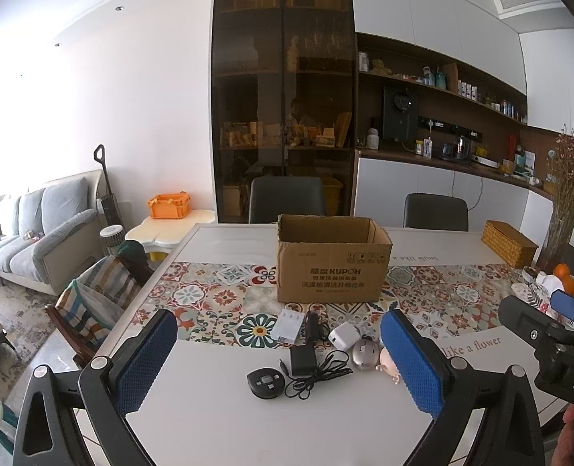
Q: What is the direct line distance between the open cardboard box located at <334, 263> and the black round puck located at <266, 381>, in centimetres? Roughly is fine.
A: Close to 26 cm.
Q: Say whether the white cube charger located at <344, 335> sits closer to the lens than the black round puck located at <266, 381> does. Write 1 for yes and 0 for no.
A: 0
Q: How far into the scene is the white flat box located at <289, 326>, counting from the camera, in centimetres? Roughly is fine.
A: I'd say 44 cm.
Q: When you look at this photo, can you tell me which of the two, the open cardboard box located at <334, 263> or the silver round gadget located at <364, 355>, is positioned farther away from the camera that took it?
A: The open cardboard box.
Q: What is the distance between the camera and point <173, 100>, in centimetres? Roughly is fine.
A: Its depth is about 154 cm.
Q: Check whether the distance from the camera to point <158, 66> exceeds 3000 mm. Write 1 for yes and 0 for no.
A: 0
